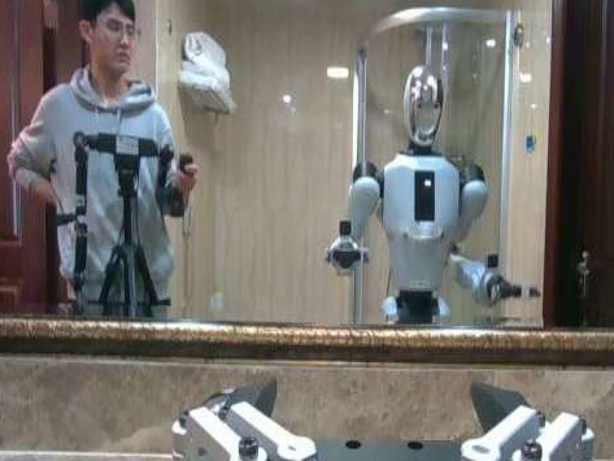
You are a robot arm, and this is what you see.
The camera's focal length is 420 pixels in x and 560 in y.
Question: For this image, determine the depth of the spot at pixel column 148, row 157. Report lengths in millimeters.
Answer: Depth: 721 millimeters.

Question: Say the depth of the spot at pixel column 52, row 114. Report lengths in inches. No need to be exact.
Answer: 29 inches or so.

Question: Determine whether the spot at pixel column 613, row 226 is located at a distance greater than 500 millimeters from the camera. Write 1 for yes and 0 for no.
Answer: 1

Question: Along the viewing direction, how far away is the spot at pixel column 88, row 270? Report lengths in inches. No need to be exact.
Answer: 27 inches, roughly.

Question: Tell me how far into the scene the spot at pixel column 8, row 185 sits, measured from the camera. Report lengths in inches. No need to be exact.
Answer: That's 34 inches.

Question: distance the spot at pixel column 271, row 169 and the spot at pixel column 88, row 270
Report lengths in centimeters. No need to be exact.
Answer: I get 58 centimeters.

